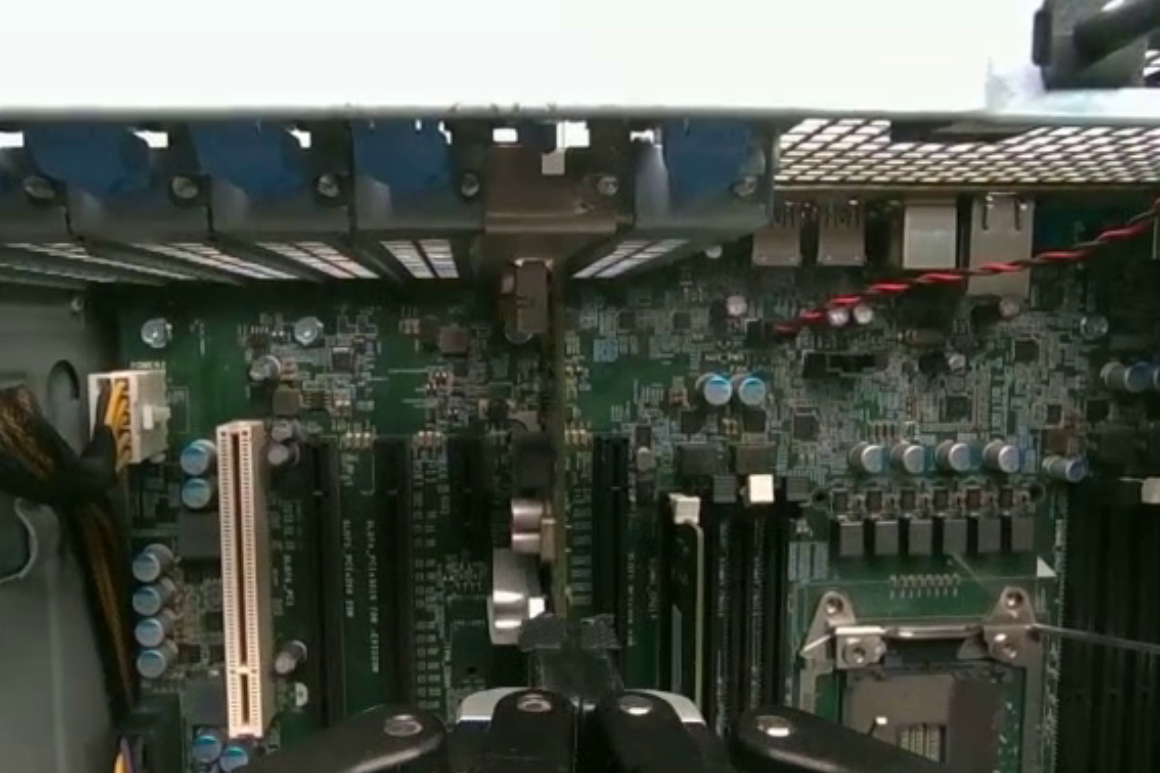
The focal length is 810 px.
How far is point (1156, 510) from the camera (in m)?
0.24
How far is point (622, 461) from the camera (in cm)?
22.8
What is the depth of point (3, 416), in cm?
15.8
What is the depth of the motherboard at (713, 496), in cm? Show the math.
Real size ~ 27.4 cm
Opposite edges: (130, 485), (1067, 503)
Apparent size = sqrt((1067 - 130)**2 + (503 - 485)**2) = 937 px
Depth = focal length * real size / apparent size = 810 * 27.4 / 937 = 23.7 cm
